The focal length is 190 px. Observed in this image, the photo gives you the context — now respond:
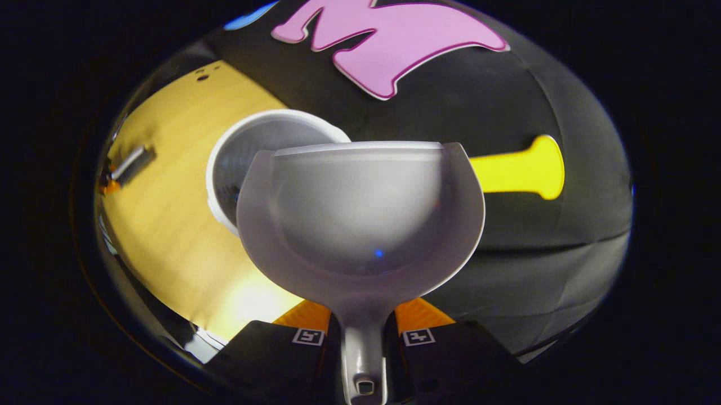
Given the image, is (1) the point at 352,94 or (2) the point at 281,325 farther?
(1) the point at 352,94

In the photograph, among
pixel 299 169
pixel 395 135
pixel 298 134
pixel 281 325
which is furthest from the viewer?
pixel 395 135

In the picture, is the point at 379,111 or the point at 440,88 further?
the point at 379,111

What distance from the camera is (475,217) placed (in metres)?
0.13

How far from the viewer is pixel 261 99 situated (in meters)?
0.45

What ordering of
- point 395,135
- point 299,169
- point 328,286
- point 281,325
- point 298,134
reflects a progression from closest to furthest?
1. point 281,325
2. point 328,286
3. point 299,169
4. point 298,134
5. point 395,135

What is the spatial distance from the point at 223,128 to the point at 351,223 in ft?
1.68

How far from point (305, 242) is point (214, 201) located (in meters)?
0.13

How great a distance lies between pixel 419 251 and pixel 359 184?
90 mm

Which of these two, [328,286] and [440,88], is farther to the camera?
[440,88]

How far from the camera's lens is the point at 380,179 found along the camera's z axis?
16.6cm

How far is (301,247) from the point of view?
0.505ft

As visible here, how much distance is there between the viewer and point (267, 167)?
162 mm

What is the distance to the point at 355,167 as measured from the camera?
166mm

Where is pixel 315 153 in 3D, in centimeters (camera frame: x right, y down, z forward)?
(-4.5, -6.0, 16.5)

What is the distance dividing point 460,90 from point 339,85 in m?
0.24

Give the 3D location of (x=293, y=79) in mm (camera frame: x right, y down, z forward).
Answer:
(-178, -376, 329)

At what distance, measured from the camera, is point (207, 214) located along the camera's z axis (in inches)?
11.90

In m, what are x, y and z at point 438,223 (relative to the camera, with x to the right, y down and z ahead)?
(0.072, 0.017, 0.157)

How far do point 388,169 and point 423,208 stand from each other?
5.4 centimetres

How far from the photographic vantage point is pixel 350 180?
0.17 metres

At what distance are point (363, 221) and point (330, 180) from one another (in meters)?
0.05

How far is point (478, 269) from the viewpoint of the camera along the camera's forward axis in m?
0.45
